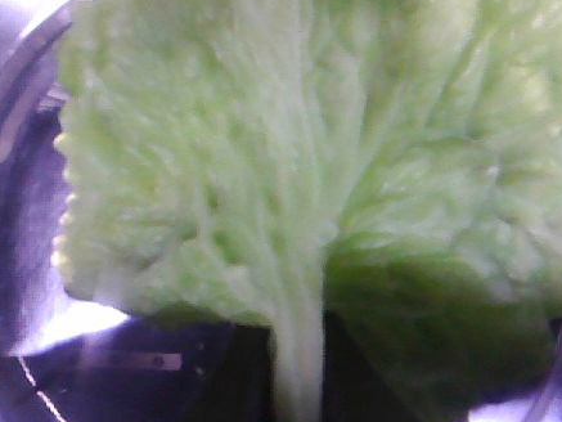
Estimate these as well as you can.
How far from the camera would you say the spot at column 274, row 345 is? Give it in centimeters. Roughly is fine.
Answer:
10cm
What's the distance from my viewpoint to the spot at column 21, row 384? Give it in centimeters. Roughly is fine.
Answer:
13cm
Of the spot at column 5, row 340 and the spot at column 422, row 27, which one is farther from the camera?
Answer:
the spot at column 5, row 340
What's the distance to the spot at column 355, row 332 from the camera position? Give it in centimeters. Roughly is fine.
Answer:
11cm
Is the spot at column 138, row 332 in excess of 6cm from the lens? Return a boolean.
Answer:
true
What is the depth value of the spot at column 283, row 85? Give it in centimeters. Roughly is fine.
Answer:
10cm
Judging from the image, how far is the spot at column 21, row 384 from the spot at column 283, row 85? Give it in centimeters. Roughly is fine.
Answer:
8cm
